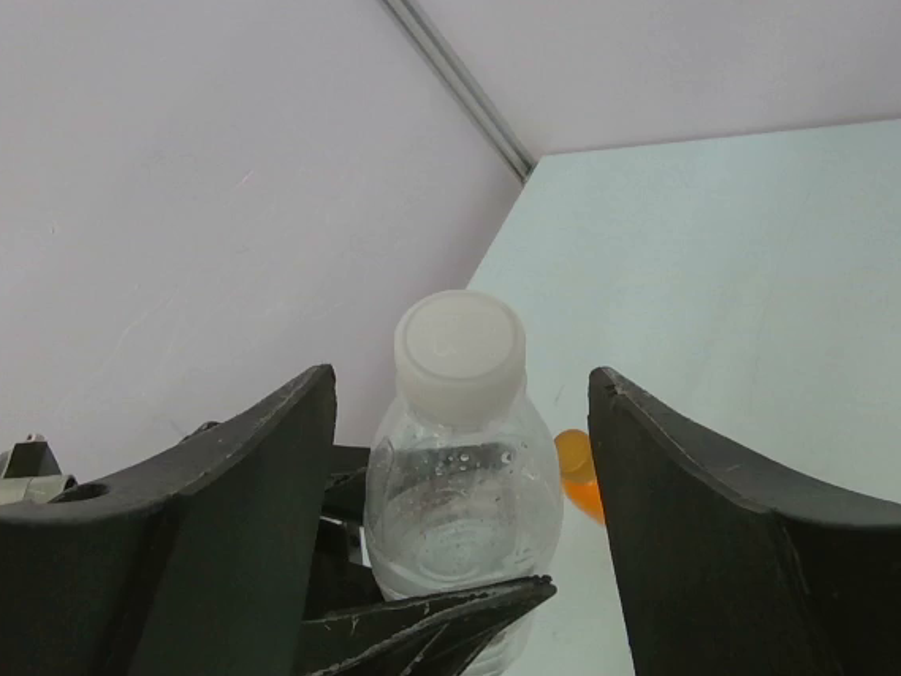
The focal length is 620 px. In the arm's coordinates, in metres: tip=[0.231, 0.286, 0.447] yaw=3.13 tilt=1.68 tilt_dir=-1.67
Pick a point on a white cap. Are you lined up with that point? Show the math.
White cap: at (460, 341)
Where the gripper would land if lowered vertically: (461, 384)
Offset right in the image ≈ 0.001 m
Offset up in the image ≈ 0.012 m
Image right, in the arm's axes = (cos(yaw), sin(yaw)) = (cos(3.13), sin(3.13)) = (-1.000, 0.012)
Image up, in the arm's axes = (-sin(yaw), cos(yaw)) = (-0.012, -1.000)
Move = offset right × image right + offset up × image up = 0.001 × (-1.000, 0.012) + 0.012 × (-0.012, -1.000) = (-0.001, -0.012) m
New position = tip + move = (0.231, 0.286) + (-0.001, -0.012) = (0.230, 0.274) m
Distance to move = √((-0.001)² + (-0.012)²) = 0.012 m
Lined up (within 0.02 m)? 0.012 < 0.02, so yes
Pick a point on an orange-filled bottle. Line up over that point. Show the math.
Orange-filled bottle: at (578, 475)
Where the gripper would land if lowered vertically: (461, 384)
Offset right in the image ≈ -0.118 m (measured parallel to the ground, though from here the point appears right of the landing spot)
Offset up in the image ≈ 0.175 m (measured parallel to the ground, though from here the point appears below the landing spot)
Image right, in the arm's axes = (cos(yaw), sin(yaw)) = (cos(3.13), sin(3.13)) = (-1.000, 0.012)
Image up, in the arm's axes = (-sin(yaw), cos(yaw)) = (-0.012, -1.000)
Move = offset right × image right + offset up × image up = -0.118 × (-1.000, 0.012) + 0.175 × (-0.012, -1.000) = (0.116, -0.176) m
New position = tip + move = (0.231, 0.286) + (0.116, -0.176) = (0.347, 0.110) m
Distance to move = √(0.116² + (-0.176)²) = 0.211 m
Lined up before the move (within 0.02 m)? 0.211 ≥ 0.02, so no
